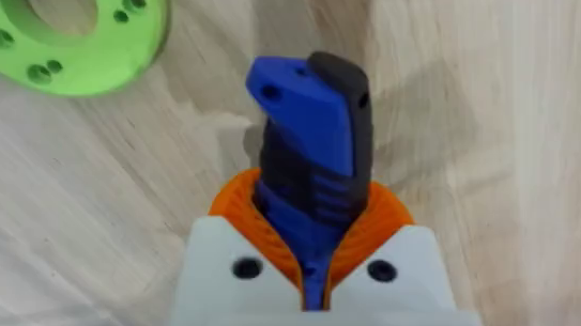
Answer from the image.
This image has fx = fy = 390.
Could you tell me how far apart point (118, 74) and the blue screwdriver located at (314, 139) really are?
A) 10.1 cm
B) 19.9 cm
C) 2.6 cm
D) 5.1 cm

A

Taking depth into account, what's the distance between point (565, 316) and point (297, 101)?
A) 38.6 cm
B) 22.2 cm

A

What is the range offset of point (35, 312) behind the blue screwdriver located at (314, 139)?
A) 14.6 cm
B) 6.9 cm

A

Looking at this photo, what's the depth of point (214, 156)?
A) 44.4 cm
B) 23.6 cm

B

